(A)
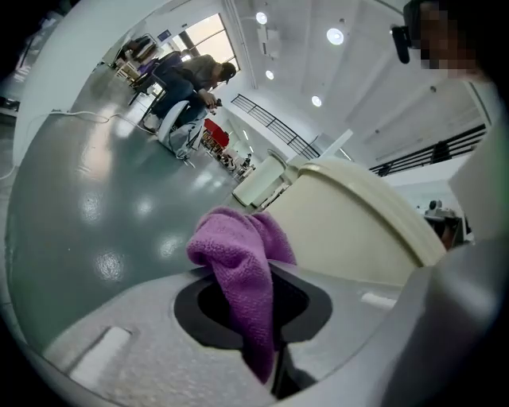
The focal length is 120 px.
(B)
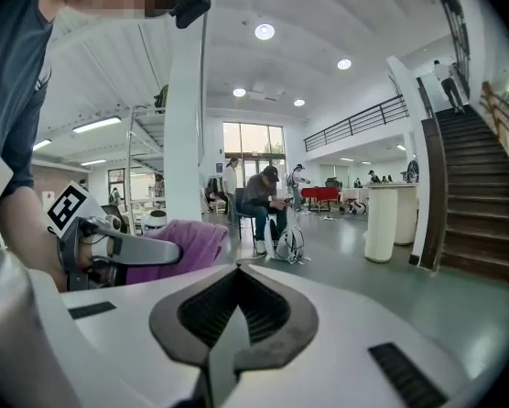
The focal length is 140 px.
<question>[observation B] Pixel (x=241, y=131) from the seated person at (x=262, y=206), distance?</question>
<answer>Approximately 6.389 m.</answer>
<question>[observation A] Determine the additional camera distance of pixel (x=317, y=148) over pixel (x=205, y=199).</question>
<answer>Pixel (x=317, y=148) sits 5.012 m further back.</answer>
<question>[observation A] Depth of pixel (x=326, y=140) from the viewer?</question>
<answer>Depth: 5.544 m.</answer>
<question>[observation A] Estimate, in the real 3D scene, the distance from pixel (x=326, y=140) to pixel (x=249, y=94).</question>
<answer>That's roughly 5.341 m.</answer>
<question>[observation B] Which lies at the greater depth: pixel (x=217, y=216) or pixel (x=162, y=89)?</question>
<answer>It's pixel (x=217, y=216).</answer>
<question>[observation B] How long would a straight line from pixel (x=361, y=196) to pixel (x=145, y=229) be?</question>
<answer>It comes to 4.813 m.</answer>
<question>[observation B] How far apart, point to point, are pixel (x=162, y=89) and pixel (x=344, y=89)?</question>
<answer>The distance is about 7.274 m.</answer>
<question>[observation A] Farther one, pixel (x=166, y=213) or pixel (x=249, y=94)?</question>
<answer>Looks like pixel (x=249, y=94).</answer>
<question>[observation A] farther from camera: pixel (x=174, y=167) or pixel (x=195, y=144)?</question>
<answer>Pixel (x=195, y=144) is the farther one.</answer>
